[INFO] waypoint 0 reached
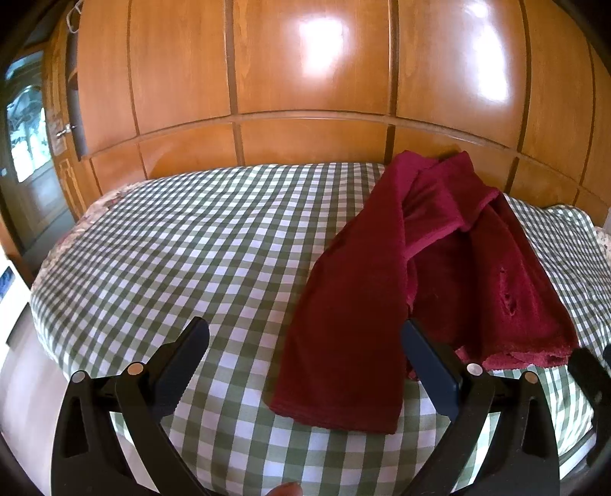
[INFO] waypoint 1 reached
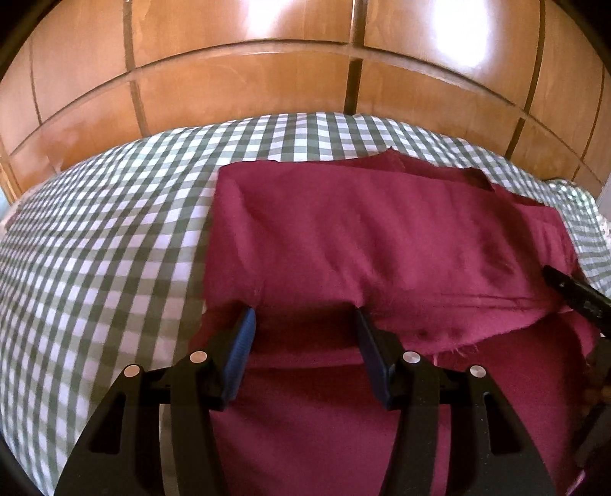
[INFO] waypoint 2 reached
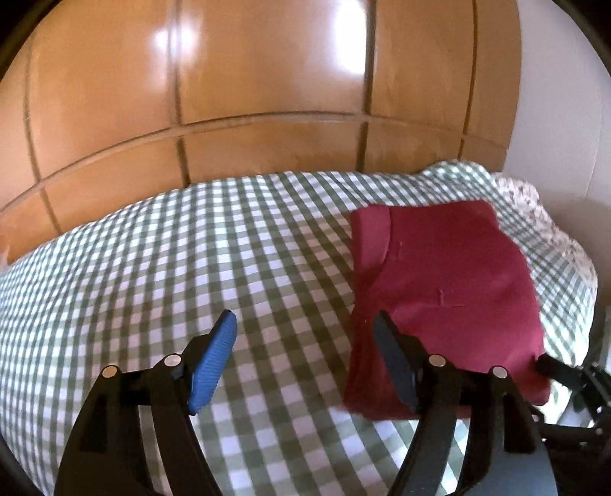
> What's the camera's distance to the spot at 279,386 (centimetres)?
It's roughly 16.1 cm from the lens.
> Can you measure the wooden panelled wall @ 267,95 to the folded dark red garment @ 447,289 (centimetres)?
Straight line: 41.4 cm.
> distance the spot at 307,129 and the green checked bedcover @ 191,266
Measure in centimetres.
roughly 34.1 cm
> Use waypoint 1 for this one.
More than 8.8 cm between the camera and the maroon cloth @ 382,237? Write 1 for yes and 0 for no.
1
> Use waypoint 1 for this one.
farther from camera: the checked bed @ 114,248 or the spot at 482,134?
Farther: the spot at 482,134
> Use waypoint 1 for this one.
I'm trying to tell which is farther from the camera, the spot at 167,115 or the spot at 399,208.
The more distant is the spot at 167,115.
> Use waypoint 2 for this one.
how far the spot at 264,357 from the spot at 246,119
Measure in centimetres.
About 39.7 cm apart.
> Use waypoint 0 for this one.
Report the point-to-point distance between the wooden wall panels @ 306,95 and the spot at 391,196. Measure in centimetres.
The distance is about 32.4 cm.
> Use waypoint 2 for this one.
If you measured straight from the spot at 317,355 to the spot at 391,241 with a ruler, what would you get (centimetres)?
Best guess: 12.4 cm.
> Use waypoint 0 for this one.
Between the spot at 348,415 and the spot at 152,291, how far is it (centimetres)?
Just about 25.4 cm.
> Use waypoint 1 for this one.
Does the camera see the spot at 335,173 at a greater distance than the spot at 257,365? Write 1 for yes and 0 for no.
1
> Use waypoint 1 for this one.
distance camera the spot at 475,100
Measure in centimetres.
27.0 cm.
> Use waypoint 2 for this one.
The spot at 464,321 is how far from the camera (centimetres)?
Roughly 14.6 cm.
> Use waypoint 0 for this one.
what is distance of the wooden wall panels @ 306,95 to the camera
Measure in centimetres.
Maybe 40.7 cm.
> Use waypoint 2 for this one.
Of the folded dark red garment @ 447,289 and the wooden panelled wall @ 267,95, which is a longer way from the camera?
the wooden panelled wall
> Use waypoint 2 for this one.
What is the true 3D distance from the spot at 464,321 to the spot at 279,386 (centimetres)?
~15.2 cm
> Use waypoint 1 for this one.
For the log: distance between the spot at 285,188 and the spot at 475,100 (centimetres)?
About 41.4 cm apart.
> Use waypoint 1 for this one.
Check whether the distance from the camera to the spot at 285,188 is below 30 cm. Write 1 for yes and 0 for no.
1
